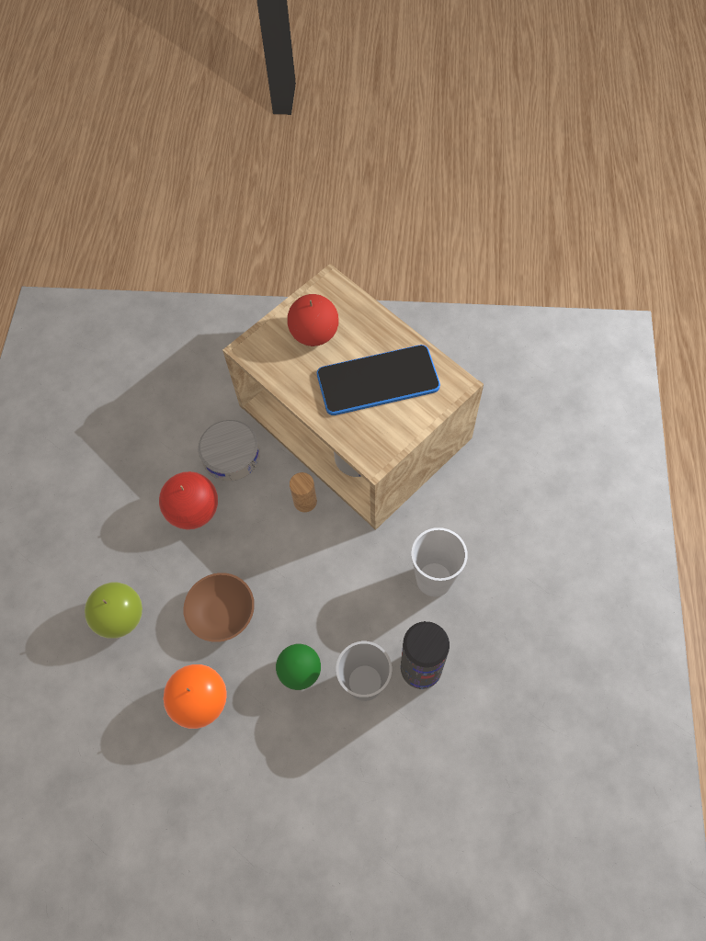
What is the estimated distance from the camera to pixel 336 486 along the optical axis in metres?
1.162

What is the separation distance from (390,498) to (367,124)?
6.033 feet

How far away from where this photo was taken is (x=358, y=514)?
115.0 centimetres

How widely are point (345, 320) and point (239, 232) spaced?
1.398 metres

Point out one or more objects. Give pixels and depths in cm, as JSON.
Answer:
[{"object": "cup", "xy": [438, 560], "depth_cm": 110.4}, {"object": "phone", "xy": [378, 379], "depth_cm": 106.2}]

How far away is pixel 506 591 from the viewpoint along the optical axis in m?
1.098

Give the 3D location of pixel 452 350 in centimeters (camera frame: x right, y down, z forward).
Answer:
(15.3, -18.4, 126.5)

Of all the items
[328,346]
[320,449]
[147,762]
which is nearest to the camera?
[147,762]

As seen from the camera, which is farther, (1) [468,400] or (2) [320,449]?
(2) [320,449]

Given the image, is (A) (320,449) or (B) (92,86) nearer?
(A) (320,449)

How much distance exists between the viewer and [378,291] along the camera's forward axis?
228.1 centimetres

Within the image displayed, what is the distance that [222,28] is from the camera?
277.1 centimetres

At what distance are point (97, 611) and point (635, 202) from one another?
201.1 centimetres

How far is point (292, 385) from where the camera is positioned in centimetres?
107.2

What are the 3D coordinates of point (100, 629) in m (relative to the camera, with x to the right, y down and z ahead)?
(-0.318, 0.200, 1.040)

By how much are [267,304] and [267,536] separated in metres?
0.394

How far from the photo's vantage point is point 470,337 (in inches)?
50.16

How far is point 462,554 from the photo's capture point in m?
1.029
